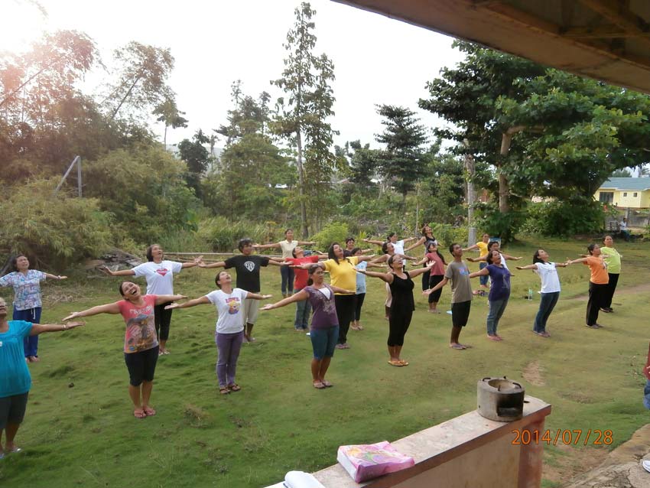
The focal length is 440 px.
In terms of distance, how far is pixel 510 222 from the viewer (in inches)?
752

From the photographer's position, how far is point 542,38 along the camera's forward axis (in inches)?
165

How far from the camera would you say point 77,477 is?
12.8 feet

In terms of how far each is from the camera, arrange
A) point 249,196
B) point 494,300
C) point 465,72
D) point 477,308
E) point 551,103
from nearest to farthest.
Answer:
point 494,300 < point 477,308 < point 551,103 < point 465,72 < point 249,196

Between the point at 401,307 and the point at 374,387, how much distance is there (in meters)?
1.12

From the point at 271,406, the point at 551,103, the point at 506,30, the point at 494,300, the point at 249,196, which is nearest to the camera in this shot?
the point at 506,30

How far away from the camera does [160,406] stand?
518cm

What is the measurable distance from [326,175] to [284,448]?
51.4ft

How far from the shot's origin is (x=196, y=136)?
36031 millimetres

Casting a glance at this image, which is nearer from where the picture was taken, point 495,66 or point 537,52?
point 537,52

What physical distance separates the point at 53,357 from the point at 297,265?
4030 mm

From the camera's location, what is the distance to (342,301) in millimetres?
6625

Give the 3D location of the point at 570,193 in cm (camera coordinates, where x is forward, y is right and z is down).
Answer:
(1866, 1033, -214)

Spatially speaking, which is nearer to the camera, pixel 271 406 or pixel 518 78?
pixel 271 406

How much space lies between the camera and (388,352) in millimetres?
7184

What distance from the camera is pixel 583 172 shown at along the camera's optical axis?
1623cm

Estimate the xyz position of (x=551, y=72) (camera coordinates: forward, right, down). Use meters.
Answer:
(16.45, 8.40, -6.36)

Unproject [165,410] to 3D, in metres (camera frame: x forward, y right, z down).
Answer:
(5.09, -1.83, 1.91)

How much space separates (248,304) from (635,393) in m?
5.49

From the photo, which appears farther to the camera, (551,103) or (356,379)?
(551,103)

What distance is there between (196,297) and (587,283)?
1099 centimetres

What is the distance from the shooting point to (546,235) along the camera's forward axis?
22781mm

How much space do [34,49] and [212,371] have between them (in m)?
13.6
